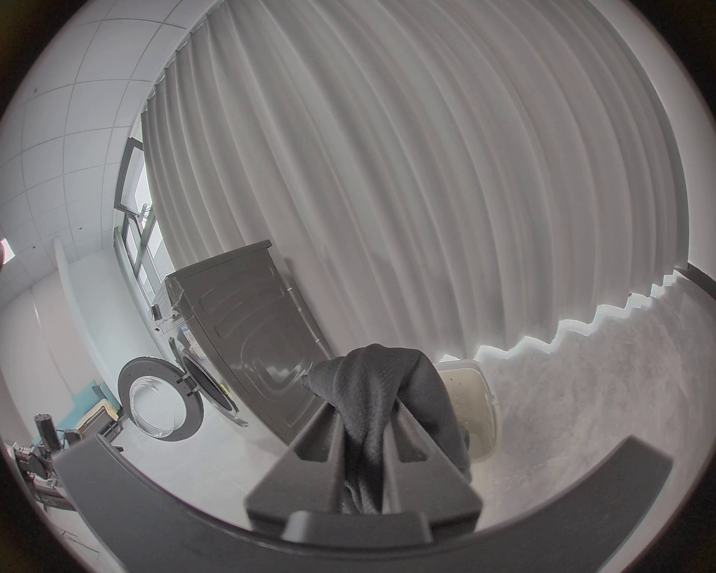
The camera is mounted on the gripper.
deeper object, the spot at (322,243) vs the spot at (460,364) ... The spot at (322,243).
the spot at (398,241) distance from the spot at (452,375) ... 0.470 m.
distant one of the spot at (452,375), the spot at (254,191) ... The spot at (254,191).
